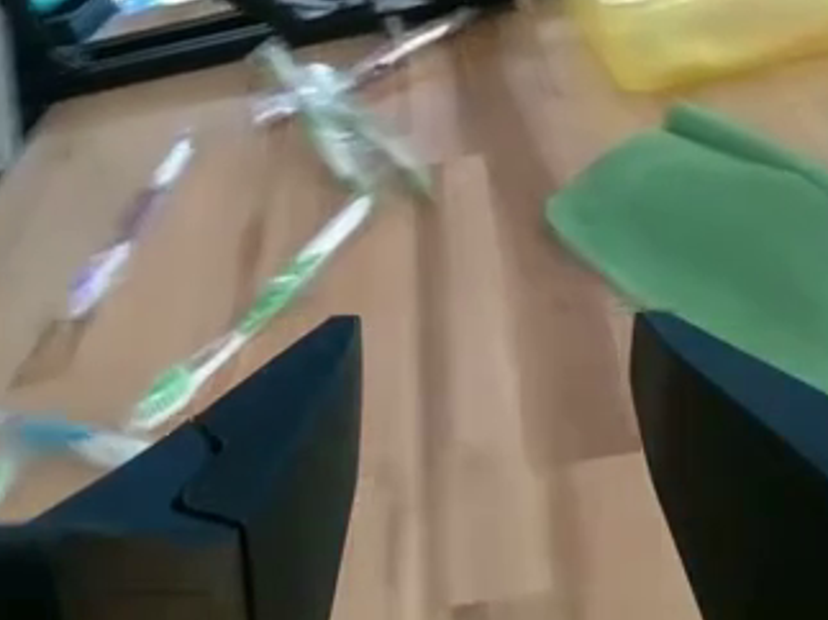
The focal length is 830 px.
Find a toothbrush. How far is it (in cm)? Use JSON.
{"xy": [178, 383], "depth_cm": 39.1}
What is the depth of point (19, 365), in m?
0.430
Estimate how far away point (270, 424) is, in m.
0.073
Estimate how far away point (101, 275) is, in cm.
47.5
